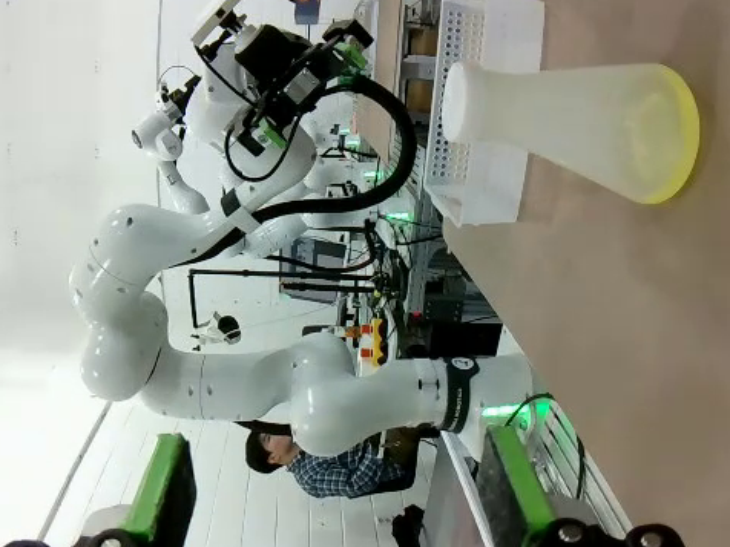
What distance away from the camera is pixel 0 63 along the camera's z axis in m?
3.700

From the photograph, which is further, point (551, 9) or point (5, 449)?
point (5, 449)

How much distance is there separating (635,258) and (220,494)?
293.1 cm

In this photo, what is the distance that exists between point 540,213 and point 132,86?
13.972ft

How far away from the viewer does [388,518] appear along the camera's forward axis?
2888 mm

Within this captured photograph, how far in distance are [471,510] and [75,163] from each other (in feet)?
14.111

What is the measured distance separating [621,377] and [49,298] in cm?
494.4

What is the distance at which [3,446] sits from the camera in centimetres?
275.4

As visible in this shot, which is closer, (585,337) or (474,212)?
(585,337)

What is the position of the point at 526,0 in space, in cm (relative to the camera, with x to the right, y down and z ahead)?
(18.5, -30.4, 55.2)

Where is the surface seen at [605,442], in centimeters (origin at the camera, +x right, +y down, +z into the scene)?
(20.6, 14.0, 42.7)

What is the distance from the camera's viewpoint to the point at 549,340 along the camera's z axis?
0.553 m

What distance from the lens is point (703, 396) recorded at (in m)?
0.314

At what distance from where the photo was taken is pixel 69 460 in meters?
2.807

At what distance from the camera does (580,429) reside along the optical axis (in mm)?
473

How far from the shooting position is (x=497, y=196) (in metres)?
0.647

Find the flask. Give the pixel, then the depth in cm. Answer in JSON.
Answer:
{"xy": [578, 124], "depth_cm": 34.4}

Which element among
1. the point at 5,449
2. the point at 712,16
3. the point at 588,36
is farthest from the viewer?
the point at 5,449
